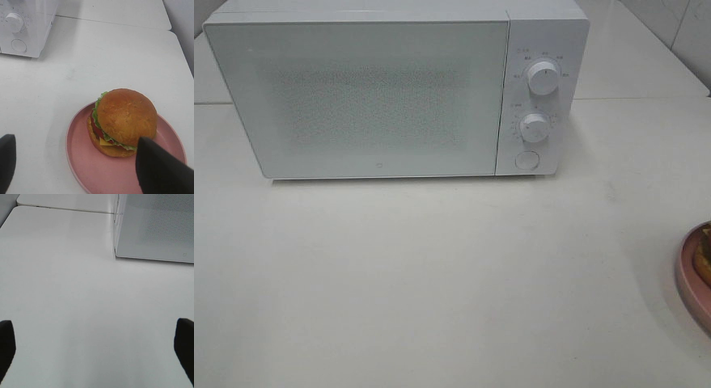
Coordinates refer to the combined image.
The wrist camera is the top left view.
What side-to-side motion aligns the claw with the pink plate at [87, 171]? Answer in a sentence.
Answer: Taken left-right from the claw, the pink plate at [87, 171] is located 0.018 m to the right.
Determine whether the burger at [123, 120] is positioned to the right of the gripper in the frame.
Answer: Yes.
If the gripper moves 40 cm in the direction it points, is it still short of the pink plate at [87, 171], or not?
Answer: No.
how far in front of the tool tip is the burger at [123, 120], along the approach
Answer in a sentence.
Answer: Measured along the approach axis, the fingertips are short of the burger at [123, 120] by 0.181 m.
